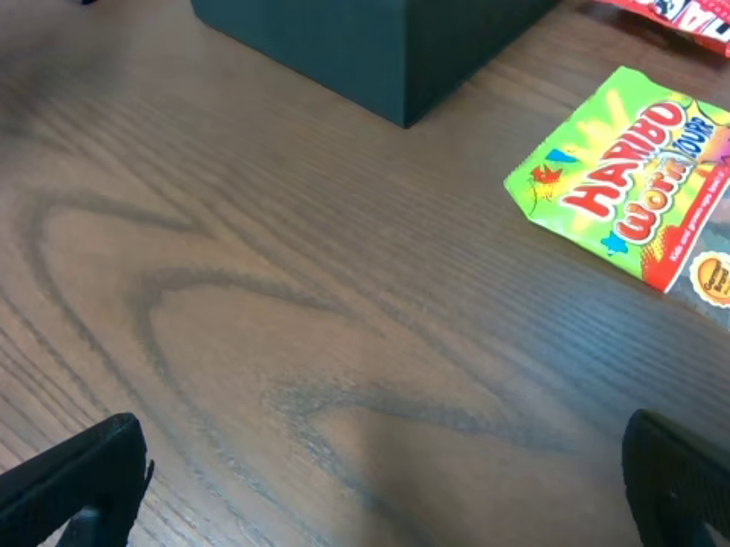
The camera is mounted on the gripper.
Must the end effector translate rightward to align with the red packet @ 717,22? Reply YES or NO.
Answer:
YES
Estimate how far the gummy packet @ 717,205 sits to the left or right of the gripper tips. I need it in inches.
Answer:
6.2 to the right
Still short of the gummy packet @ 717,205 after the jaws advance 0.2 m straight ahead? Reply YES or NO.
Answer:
NO
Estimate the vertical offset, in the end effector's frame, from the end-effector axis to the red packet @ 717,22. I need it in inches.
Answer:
3.4 up
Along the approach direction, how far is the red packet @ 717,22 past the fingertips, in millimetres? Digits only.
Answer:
282
